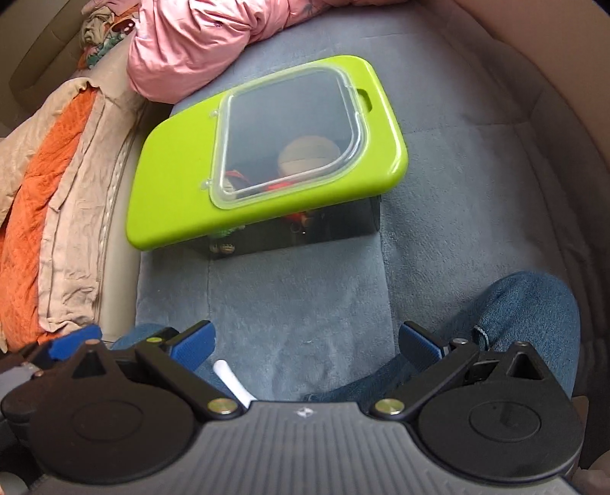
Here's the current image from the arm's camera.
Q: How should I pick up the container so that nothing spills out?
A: Keep it level and support its base.
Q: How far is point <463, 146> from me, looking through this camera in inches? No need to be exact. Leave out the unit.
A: 14
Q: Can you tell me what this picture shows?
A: A two-fingered gripper points towards a lidded plastic container lying on a soft padded surface, with bundled fabrics to the left and at the top and someone's denim-clad legs below.
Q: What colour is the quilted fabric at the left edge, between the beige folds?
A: It is orange.
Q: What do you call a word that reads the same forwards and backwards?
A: It is called a palindrome.
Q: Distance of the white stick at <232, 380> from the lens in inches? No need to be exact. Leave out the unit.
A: 15
